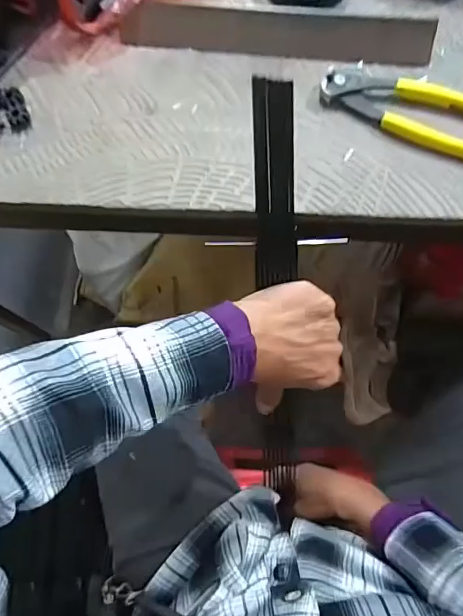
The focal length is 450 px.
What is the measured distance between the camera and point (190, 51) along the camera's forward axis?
0.449 meters

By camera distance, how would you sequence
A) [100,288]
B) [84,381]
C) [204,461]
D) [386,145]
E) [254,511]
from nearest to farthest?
[84,381] → [386,145] → [254,511] → [204,461] → [100,288]

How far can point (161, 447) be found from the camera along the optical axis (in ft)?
1.559

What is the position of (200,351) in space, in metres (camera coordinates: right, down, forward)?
(-0.018, 0.026, 0.252)

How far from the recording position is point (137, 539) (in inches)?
17.85

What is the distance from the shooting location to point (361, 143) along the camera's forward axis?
15.59 inches

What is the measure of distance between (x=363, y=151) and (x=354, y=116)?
0.114 ft

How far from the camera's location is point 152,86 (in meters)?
0.429

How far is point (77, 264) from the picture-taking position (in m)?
1.134

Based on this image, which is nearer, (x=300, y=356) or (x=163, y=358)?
(x=163, y=358)

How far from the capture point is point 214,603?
0.324 metres

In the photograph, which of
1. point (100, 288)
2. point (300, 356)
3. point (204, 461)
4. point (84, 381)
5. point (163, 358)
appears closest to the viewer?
point (84, 381)

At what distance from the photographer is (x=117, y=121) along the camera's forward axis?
41.6 cm

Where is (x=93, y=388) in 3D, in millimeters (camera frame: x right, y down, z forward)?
(-69, 41, 221)

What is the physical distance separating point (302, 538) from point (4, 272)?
991 mm

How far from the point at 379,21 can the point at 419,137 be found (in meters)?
0.117

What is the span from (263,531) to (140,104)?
413 mm

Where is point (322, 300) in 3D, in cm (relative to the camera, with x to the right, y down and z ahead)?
(6.2, -0.4, 30.4)

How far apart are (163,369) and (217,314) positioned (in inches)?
2.04

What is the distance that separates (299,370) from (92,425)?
0.457 feet

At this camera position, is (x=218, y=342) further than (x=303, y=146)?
No

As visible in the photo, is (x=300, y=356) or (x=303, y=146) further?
(x=303, y=146)

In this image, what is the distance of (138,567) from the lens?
445 millimetres
